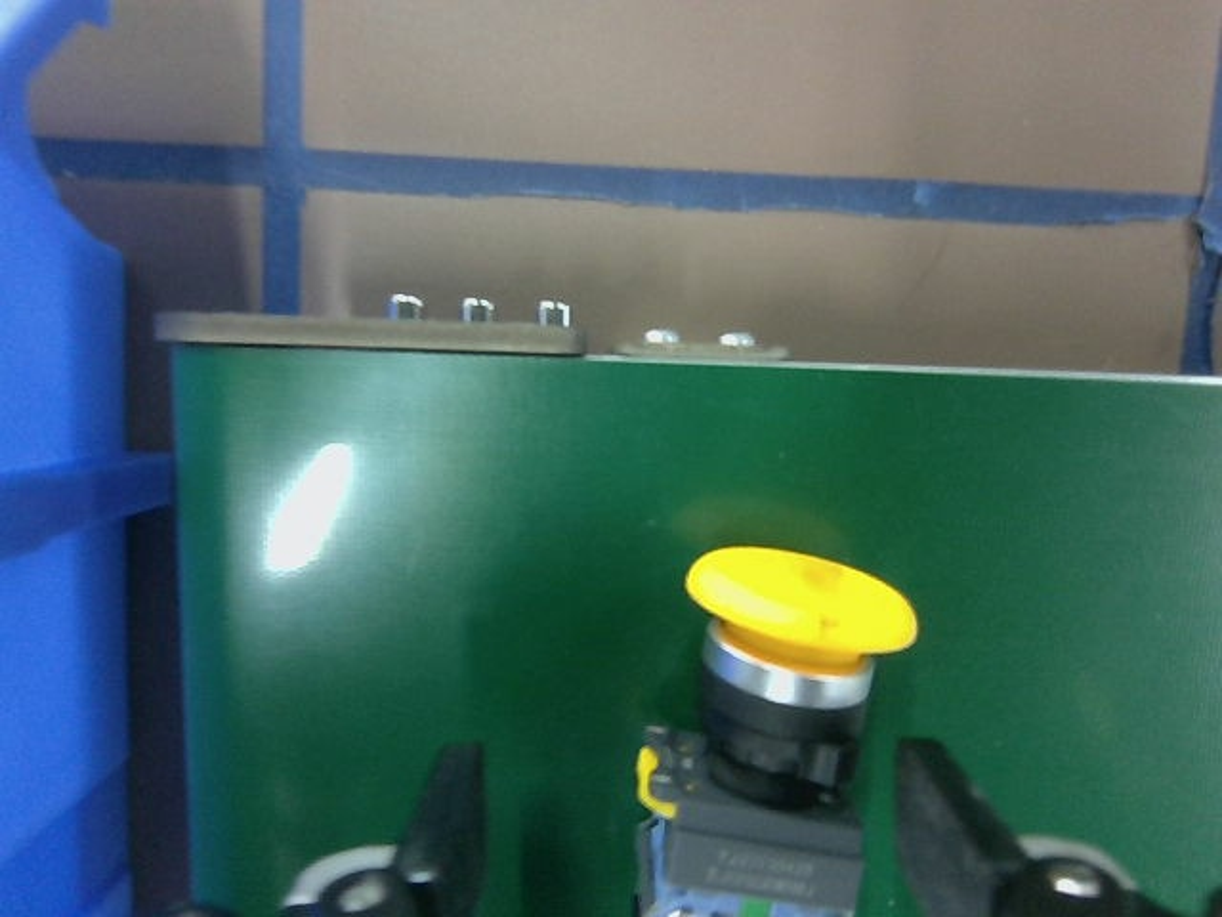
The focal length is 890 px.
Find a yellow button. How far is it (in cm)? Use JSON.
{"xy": [804, 612], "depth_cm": 15.3}
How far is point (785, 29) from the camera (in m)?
0.228
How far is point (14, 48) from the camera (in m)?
0.163
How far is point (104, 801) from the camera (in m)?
0.233
